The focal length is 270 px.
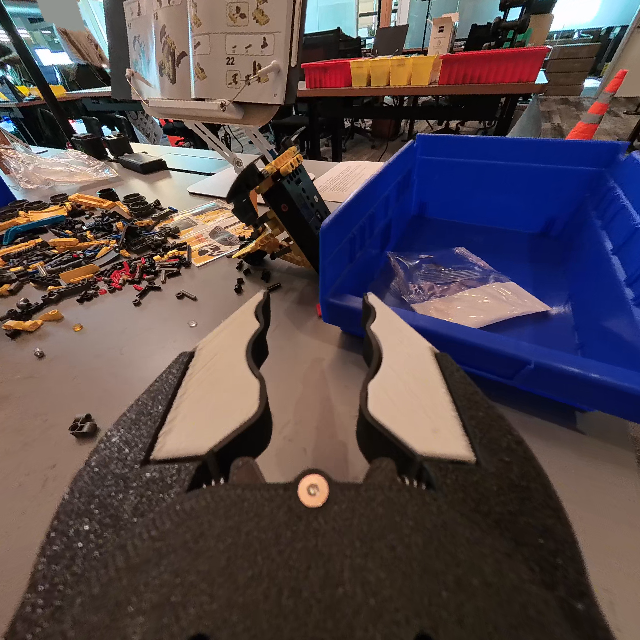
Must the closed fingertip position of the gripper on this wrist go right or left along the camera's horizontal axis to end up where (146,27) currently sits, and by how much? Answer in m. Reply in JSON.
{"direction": "left", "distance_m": 0.265}

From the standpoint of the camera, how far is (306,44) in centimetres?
224.3

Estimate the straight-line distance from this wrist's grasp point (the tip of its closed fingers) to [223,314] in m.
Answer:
0.158

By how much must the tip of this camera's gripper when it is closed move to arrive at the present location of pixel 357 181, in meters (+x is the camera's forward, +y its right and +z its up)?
(0.366, 0.072, 0.253)

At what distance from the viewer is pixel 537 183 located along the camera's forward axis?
320 mm

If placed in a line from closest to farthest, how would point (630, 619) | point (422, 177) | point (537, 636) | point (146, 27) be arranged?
point (537, 636)
point (630, 619)
point (422, 177)
point (146, 27)

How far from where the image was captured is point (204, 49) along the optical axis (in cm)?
34.4

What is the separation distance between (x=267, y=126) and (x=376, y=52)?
1.662m

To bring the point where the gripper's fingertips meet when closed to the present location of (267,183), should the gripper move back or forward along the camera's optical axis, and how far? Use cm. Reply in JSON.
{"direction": "forward", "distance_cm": 10.0}

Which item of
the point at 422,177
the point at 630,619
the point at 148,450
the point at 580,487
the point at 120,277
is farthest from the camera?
the point at 422,177

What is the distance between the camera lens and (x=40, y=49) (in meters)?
3.750

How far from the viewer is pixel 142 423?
69mm

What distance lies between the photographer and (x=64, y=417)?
0.203 meters

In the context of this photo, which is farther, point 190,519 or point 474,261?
point 474,261

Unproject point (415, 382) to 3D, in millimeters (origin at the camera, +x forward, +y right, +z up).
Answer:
(81, 29, -19)

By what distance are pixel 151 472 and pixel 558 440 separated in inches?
8.93

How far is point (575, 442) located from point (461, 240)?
0.254m

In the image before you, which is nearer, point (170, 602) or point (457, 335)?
point (170, 602)

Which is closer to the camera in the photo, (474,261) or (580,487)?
(580,487)

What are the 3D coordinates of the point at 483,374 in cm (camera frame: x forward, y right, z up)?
(17.9, 10.9, -3.6)

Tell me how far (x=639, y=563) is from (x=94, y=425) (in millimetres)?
327

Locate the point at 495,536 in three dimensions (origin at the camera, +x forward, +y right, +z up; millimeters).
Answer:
(46, 30, -37)

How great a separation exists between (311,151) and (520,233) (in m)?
2.099

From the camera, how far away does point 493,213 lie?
35.8cm

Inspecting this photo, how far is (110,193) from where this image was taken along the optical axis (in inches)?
19.90

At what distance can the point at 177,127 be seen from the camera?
2444mm

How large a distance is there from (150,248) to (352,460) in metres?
0.385
